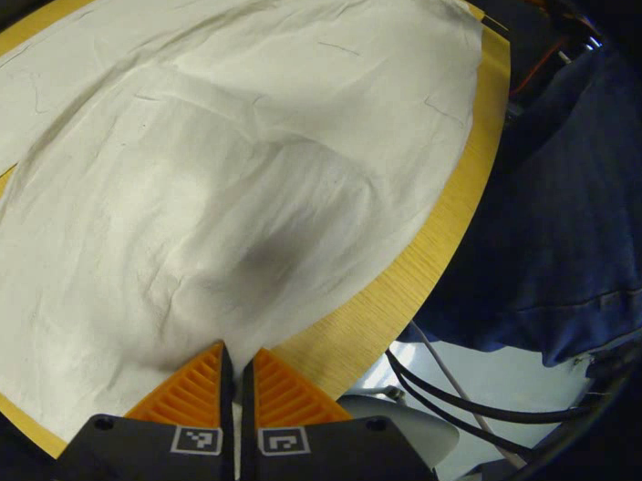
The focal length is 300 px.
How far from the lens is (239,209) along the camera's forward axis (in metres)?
0.127

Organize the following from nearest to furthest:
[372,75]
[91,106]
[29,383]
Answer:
[29,383] → [91,106] → [372,75]

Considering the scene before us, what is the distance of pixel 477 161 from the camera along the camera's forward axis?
17.5 cm

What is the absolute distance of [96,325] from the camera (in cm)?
10.2

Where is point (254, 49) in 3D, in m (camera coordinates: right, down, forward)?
(-0.035, -0.149, 0.157)

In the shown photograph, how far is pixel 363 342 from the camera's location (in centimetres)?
13.5

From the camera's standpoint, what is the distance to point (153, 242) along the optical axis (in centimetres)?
11.8

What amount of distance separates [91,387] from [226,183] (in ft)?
0.458

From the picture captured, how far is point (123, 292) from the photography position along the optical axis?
0.109 metres

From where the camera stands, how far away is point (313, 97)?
0.155 metres

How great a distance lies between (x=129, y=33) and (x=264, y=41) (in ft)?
0.421

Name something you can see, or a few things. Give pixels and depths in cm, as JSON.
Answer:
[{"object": "bench", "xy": [440, 225], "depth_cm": 15.6}]

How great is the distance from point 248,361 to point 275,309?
0.031 metres

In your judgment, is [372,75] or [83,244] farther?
[372,75]

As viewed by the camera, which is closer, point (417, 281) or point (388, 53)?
point (417, 281)

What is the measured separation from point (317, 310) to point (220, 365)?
5.3 cm

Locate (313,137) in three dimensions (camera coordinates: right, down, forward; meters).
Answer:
(-0.002, -0.062, 0.148)

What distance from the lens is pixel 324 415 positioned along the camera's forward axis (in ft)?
0.263
